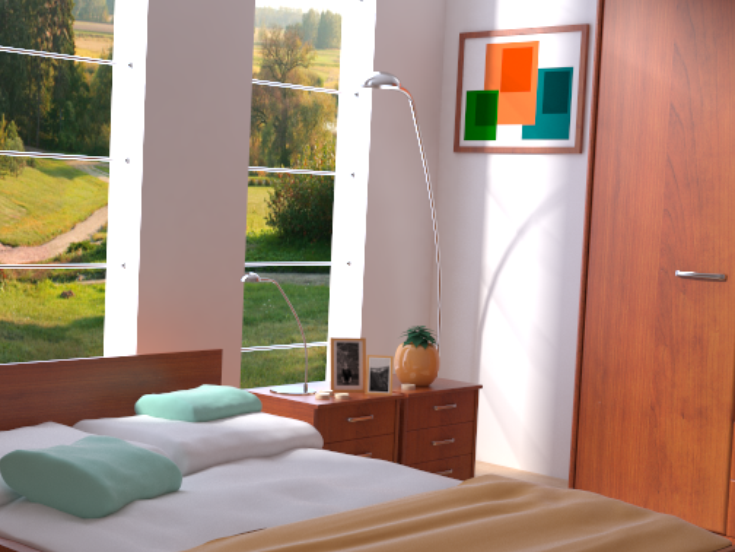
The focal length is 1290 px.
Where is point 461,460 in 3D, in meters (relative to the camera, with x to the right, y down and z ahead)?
(0.35, 0.70, 4.90)

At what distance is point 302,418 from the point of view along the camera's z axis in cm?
430

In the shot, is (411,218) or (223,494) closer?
(223,494)

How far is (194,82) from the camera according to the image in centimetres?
469

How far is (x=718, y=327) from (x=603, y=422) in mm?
568

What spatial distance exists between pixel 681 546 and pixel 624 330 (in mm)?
1575

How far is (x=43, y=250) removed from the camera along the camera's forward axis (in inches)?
259

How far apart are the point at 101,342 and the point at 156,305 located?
2.28 m

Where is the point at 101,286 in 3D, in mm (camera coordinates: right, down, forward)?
(-1406, 58, 6773)

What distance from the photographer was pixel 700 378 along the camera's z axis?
444 centimetres

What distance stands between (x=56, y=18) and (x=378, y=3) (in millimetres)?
1982

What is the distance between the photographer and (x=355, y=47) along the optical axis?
5.46m

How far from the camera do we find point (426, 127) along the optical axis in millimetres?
5688

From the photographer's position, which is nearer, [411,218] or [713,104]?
[713,104]

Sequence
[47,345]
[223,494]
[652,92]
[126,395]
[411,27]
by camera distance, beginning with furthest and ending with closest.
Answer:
[47,345], [411,27], [652,92], [126,395], [223,494]

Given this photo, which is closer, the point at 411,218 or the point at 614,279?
the point at 614,279

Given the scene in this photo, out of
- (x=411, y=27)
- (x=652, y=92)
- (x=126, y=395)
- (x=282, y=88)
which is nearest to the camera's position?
(x=126, y=395)

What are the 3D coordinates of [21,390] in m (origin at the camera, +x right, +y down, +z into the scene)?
(-1.07, 0.35, 3.93)

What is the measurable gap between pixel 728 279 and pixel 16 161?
3669mm

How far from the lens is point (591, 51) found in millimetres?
5240

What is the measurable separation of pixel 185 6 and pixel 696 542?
261 cm

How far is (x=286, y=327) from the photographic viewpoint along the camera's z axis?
7332mm

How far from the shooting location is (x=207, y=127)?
4.75 m
